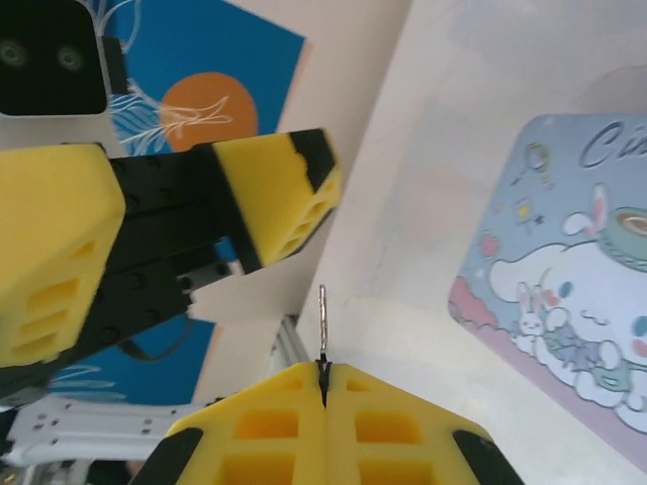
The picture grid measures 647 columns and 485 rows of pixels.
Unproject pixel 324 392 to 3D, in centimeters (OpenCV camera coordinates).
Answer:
(0.1, 2.9, 7.6)

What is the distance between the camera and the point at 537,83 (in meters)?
0.332

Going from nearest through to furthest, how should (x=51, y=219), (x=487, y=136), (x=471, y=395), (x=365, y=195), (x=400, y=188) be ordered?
(x=51, y=219) → (x=471, y=395) → (x=487, y=136) → (x=400, y=188) → (x=365, y=195)

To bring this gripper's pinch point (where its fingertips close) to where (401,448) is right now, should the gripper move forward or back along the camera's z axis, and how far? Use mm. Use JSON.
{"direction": "back", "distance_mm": 35}

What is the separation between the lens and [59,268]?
76 mm

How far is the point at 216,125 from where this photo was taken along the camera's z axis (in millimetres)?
666

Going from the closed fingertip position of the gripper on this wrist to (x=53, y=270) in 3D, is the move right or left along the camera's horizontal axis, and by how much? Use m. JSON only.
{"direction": "left", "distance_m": 0.053}

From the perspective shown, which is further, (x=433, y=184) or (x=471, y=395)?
(x=433, y=184)

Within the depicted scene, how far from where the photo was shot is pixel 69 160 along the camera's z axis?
7.3cm

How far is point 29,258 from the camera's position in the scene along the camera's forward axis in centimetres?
7.1

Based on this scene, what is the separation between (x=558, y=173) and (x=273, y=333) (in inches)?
26.78

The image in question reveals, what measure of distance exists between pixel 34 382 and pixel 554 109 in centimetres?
36.0

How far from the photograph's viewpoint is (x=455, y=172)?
40.5cm

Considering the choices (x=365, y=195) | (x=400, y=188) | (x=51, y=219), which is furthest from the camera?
(x=365, y=195)

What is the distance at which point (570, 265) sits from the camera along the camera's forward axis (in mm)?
182

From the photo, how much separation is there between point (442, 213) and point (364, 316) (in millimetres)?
170

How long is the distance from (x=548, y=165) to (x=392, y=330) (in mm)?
270

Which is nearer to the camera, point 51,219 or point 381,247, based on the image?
point 51,219

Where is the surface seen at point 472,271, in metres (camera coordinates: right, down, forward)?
(0.092, 0.018, 0.240)

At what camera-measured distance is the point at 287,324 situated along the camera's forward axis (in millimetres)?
760

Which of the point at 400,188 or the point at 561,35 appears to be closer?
the point at 561,35

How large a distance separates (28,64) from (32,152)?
9.6 cm

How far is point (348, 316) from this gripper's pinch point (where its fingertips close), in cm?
45.6

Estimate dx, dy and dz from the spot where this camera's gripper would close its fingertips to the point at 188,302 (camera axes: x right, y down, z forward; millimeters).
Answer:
(-55, -9, 66)

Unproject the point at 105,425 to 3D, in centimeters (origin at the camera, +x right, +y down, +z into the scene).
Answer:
(-22.6, 19.5, 41.3)

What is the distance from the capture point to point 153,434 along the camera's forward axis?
1.355 ft

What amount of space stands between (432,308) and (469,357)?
0.224 ft
